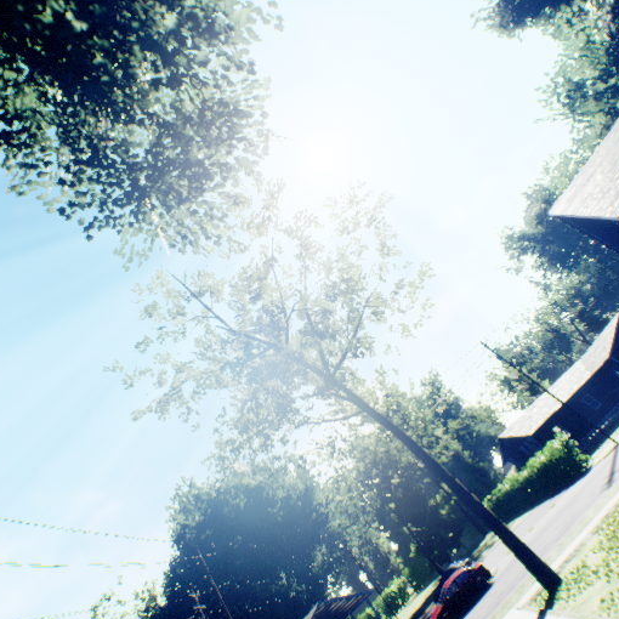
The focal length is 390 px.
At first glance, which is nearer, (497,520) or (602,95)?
(497,520)

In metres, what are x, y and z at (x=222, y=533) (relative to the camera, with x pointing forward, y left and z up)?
(52.14, 11.98, -30.44)

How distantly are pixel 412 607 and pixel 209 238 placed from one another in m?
66.2

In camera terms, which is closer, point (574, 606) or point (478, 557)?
point (574, 606)

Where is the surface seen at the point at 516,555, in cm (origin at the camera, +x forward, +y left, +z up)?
(1532, -794, -950)

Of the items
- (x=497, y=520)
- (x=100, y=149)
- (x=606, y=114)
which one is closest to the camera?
(x=100, y=149)

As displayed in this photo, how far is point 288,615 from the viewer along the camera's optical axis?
157 feet

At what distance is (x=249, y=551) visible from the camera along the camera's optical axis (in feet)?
178

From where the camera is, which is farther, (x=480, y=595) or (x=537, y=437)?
(x=537, y=437)

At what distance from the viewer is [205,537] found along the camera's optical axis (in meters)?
50.1

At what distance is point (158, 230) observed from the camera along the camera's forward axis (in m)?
17.0

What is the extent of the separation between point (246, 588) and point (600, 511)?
4560cm

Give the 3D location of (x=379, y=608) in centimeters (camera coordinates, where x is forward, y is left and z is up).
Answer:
(7649, -1340, -5869)

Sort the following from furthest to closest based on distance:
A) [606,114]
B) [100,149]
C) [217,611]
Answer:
[217,611]
[606,114]
[100,149]

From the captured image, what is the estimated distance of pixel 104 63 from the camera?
11.6 meters

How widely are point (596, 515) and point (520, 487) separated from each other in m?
29.2

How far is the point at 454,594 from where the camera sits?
24.5 meters

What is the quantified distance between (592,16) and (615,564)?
22.3 metres

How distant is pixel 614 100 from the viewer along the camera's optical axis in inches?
766

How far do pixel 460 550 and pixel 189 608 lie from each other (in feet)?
170

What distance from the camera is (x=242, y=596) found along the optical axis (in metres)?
48.7

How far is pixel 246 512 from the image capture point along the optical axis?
200 ft

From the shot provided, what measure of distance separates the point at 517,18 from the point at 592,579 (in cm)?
2784
